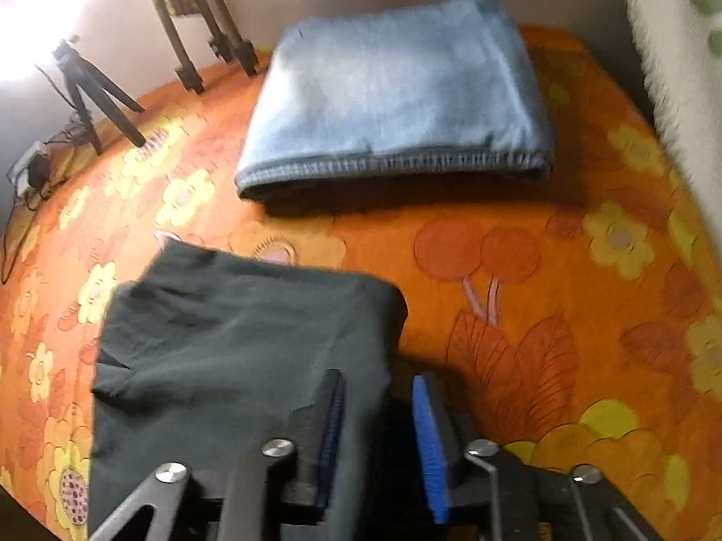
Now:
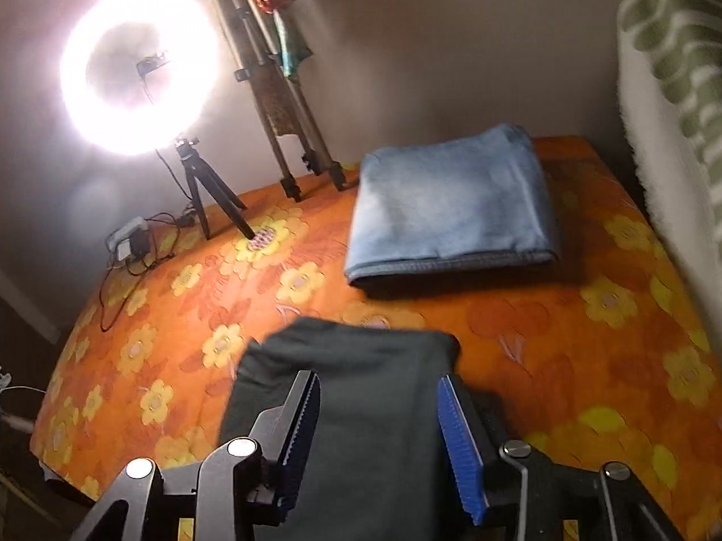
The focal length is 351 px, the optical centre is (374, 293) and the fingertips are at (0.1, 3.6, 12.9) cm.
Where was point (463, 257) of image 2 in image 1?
[409, 154]
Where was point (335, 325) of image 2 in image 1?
[218, 256]
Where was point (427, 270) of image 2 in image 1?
[352, 173]
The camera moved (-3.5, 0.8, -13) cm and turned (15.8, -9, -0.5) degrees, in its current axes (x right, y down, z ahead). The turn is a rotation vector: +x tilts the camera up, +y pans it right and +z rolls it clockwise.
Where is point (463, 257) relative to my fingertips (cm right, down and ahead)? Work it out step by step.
Match in image 1: (409, 154)
Lens distortion: small
Without the rotation = (409, 154) rotated by (-15.8, 9, 0.5) degrees = (463, 256)
Shift in y = 256 - 257 = -1 px, too small to triangulate
Estimated depth ≈ 36.9 cm
Right of the camera ≈ 9.7 cm
Down from the camera ≈ -3.9 cm
From the fingertips = (right, down, depth) - fingertips = (9.7, -3.9, 36.9) - (0.1, 3.6, 12.9) = (9.6, -7.5, 24.0) cm
Between the fingers? no
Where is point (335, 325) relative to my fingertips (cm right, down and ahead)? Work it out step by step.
Match in image 1: (218, 256)
Lens distortion: too large to triangulate
Estimated depth ≈ 36.5 cm
Right of the camera = (x - centre x) × depth / focal length = (335 - 374) × 36.5 / 351 = -4.1 cm
Down from the camera = (y - centre y) × depth / focal length = (325 - 293) × 36.5 / 351 = 3.3 cm
From the fingertips = (right, down, depth) - fingertips = (-4.1, 3.3, 36.5) - (0.1, 3.6, 12.9) = (-4.2, -0.3, 23.6) cm
Between the fingers? no
